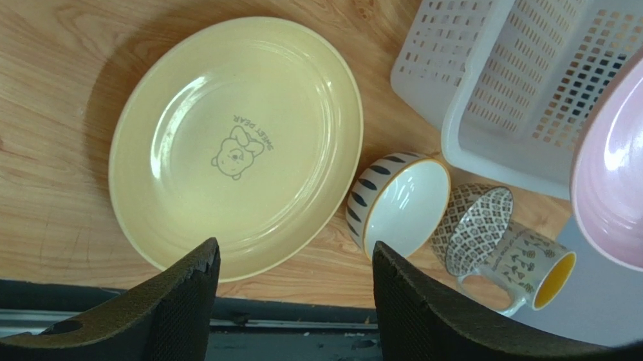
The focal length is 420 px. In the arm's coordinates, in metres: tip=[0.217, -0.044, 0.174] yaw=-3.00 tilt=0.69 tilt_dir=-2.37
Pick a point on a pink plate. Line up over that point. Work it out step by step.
Pink plate: at (639, 156)
Where the gripper would land: (159, 124)
Offset right in the image ~ 0.246 m
Offset up in the image ~ -0.013 m
Image right, in the arm's axes = (cos(yaw), sin(yaw)) = (cos(-3.00), sin(-3.00)) = (-0.990, -0.141)
Image up, in the arm's axes = (-sin(yaw), cos(yaw)) = (0.141, -0.990)
Move = offset right * image right + offset up * image up = 0.246 * (-0.990, -0.141) + (-0.013) * (0.141, -0.990) = (-0.245, -0.022) m
New position = tip + move = (0.217, -0.044) + (-0.245, -0.022) = (-0.028, -0.066) m
Distance to move = sqrt((-0.245)**2 + (-0.022)**2) = 0.246 m
Already lined up (within 0.02 m)? 0.246 >= 0.02, so no
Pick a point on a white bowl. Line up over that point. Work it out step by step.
White bowl: at (410, 188)
Where the gripper would land: (159, 124)
Offset right in the image ~ 0.228 m
Offset up in the image ~ -0.101 m
Image right, in the arm's axes = (cos(yaw), sin(yaw)) = (cos(-3.00), sin(-3.00)) = (-0.990, -0.141)
Image up, in the arm's axes = (-sin(yaw), cos(yaw)) = (0.141, -0.990)
Move = offset right * image right + offset up * image up = 0.228 * (-0.990, -0.141) + (-0.101) * (0.141, -0.990) = (-0.240, 0.068) m
New position = tip + move = (0.217, -0.044) + (-0.240, 0.068) = (-0.023, 0.024) m
Distance to move = sqrt((-0.240)**2 + 0.068**2) = 0.249 m
Already lined up (within 0.02 m)? 0.249 >= 0.02, so no
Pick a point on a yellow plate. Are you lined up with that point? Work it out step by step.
Yellow plate: at (238, 135)
Where the gripper would land: (159, 124)
Offset right in the image ~ 0.059 m
Offset up in the image ~ -0.021 m
Image right, in the arm's axes = (cos(yaw), sin(yaw)) = (cos(-3.00), sin(-3.00)) = (-0.990, -0.141)
Image up, in the arm's axes = (-sin(yaw), cos(yaw)) = (0.141, -0.990)
Move = offset right * image right + offset up * image up = 0.059 * (-0.990, -0.141) + (-0.021) * (0.141, -0.990) = (-0.061, 0.012) m
New position = tip + move = (0.217, -0.044) + (-0.061, 0.012) = (0.156, -0.032) m
Distance to move = sqrt((-0.061)**2 + 0.012**2) = 0.062 m
Lined up (within 0.02 m)? 0.062 >= 0.02, so no
